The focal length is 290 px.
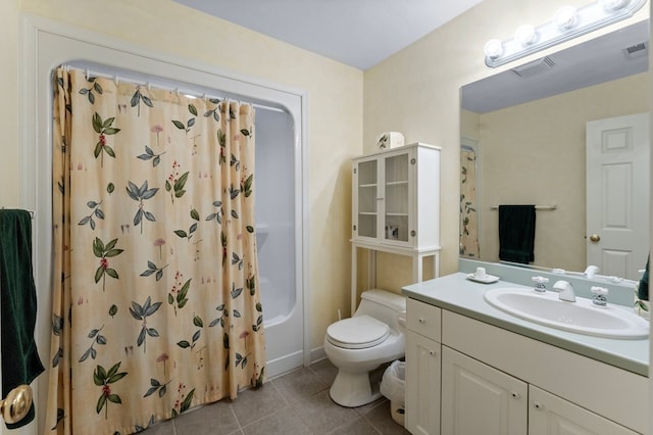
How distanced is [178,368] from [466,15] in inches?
110

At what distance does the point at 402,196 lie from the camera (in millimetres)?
2035

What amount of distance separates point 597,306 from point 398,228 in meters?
1.09

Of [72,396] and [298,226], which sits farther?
[298,226]

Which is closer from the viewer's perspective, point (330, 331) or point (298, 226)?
point (330, 331)

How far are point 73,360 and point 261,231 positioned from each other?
137cm

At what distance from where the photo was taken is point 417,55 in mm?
2117

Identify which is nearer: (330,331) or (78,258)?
(78,258)

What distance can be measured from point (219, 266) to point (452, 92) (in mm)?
1896

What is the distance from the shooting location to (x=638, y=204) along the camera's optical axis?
124 cm

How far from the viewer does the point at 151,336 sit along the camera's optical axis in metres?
1.65

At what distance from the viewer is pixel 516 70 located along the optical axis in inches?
63.0

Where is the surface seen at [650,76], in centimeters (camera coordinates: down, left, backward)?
(-20, -46, -41)

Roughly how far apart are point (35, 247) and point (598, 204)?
8.91ft

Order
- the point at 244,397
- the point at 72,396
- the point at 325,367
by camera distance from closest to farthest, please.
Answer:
the point at 72,396 < the point at 244,397 < the point at 325,367

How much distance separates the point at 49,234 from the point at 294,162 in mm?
1480

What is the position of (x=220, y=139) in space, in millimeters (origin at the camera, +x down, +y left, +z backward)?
(-509, 688, -1877)

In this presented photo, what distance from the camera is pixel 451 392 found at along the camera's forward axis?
1293 millimetres

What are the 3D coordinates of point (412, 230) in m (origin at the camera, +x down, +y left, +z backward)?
(0.08, -0.57, -1.91)

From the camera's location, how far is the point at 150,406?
1636mm

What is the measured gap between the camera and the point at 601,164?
4.41ft

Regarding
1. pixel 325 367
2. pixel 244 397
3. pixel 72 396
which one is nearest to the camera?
pixel 72 396

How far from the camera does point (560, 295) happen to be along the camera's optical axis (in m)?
1.31
